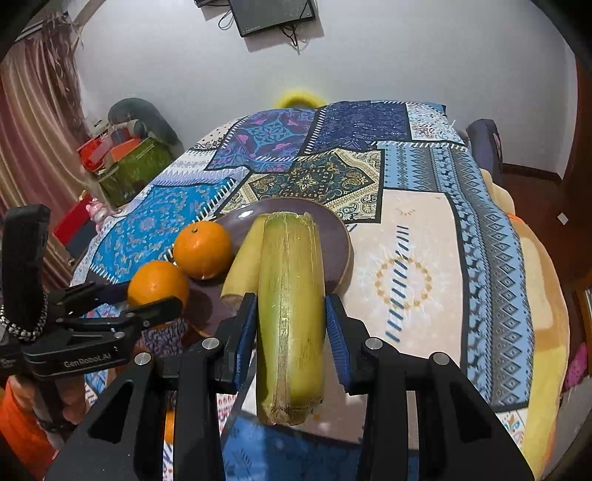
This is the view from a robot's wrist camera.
**the spot at 173,91 further from lens than the spot at 94,278**
yes

**Guess how far the spot at 273,416 is from the lens. Reply in plain English.**
The camera is 8 cm from the spot at 273,416.

**Is the spot at 353,233 in front of the spot at 212,150, as seen from the camera?**
yes

**Depth estimate for the spot at 242,142, please. Reply in plain English.**
45 cm, roughly.

**Where along the depth axis is the spot at 283,225, counting from the camera? Reply in plain English.**
Somewhere near 13 cm.

**Checking: how far is the spot at 94,278 from the spot at 212,150? Reply in plain English.**
Around 38 cm.

**How far apart, point to point, are the spot at 273,416 and the spot at 173,91? Reply in plain English.**
About 167 cm apart.

